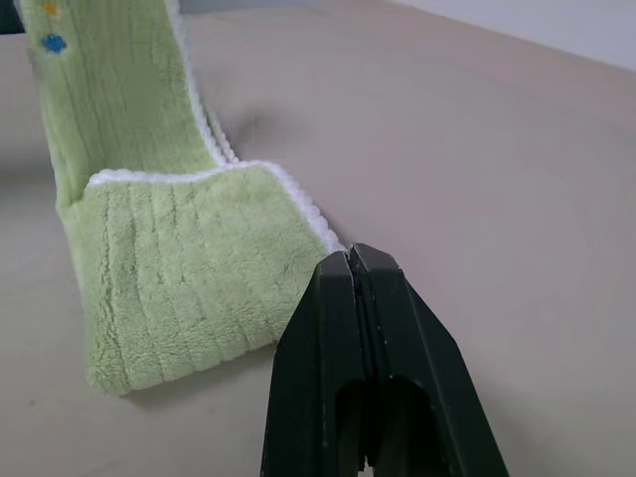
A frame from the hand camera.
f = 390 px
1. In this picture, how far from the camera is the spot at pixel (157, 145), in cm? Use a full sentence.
The distance between the lens and the spot at pixel (157, 145) is 23.9 centimeters.
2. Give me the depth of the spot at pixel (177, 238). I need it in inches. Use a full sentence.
From where the picture was taken, the spot at pixel (177, 238) is about 6.8 inches away.
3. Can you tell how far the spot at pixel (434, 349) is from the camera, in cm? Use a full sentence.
Along the camera's viewing axis, the spot at pixel (434, 349) is 6.3 centimeters out.
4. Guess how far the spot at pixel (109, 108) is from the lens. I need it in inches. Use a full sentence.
The spot at pixel (109, 108) appears at a camera distance of 8.9 inches.
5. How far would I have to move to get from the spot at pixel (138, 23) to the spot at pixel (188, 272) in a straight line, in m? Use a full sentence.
The vector from the spot at pixel (138, 23) to the spot at pixel (188, 272) has a length of 0.166 meters.
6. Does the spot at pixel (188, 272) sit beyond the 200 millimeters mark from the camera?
No
